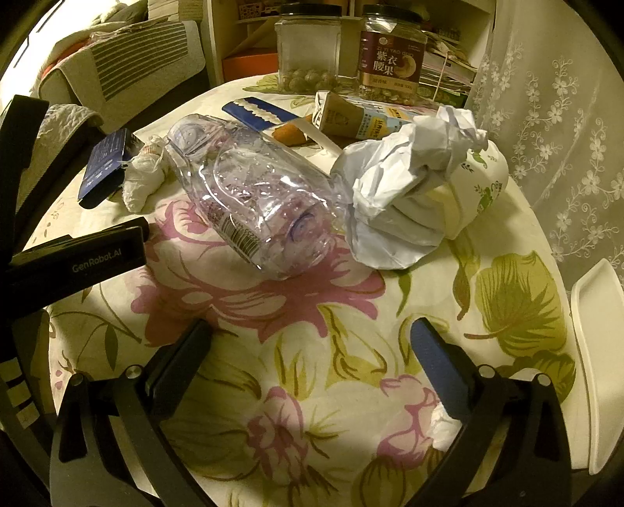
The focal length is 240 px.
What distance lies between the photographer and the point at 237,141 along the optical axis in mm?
123

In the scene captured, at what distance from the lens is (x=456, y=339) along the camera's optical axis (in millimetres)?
106

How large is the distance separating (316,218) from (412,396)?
0.098m

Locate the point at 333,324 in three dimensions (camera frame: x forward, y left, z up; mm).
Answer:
(113, -10, -33)

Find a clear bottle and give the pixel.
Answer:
(254,203)

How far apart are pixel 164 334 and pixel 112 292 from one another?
0.193ft

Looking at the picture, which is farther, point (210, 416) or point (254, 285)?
point (254, 285)

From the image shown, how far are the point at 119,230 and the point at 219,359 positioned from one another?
7.8 centimetres

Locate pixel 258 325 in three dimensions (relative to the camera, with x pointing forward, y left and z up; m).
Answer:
(0.112, 0.026, -0.034)

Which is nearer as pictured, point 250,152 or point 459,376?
point 459,376

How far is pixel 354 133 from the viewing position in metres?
0.168

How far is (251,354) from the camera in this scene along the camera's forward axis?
0.104m

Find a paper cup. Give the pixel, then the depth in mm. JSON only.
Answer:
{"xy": [480, 183], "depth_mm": 121}

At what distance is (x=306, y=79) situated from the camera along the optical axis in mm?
306

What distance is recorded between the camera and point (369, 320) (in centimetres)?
11.4

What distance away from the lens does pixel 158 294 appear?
120 mm

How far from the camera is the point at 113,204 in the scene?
0.544 feet

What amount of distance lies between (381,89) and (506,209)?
25.4 cm

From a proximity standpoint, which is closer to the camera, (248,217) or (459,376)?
(459,376)

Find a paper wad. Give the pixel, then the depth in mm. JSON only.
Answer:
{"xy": [410, 187], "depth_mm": 91}
